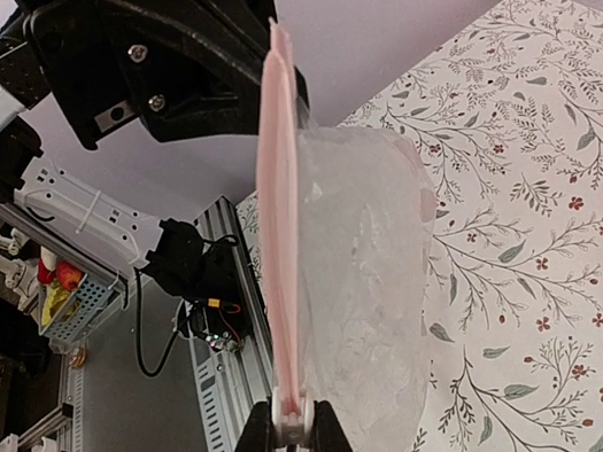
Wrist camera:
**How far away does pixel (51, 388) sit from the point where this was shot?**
roughly 227.4 centimeters

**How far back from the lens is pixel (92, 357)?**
roughly 72.1 centimeters

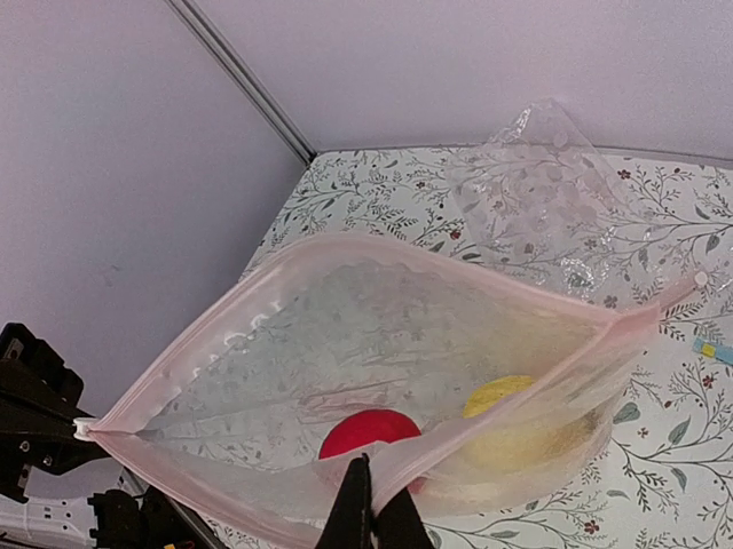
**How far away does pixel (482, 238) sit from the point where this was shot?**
roughly 50.1 centimeters

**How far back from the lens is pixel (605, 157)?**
roughly 46.6 centimeters

